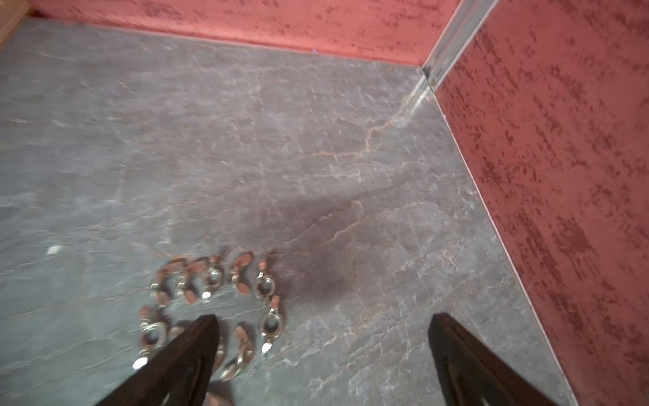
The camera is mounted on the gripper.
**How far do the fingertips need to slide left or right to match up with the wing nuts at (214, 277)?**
3.7 in to the left.

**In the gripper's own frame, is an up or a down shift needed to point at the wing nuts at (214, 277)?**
Down.

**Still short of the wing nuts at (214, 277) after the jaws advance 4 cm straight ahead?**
Yes.

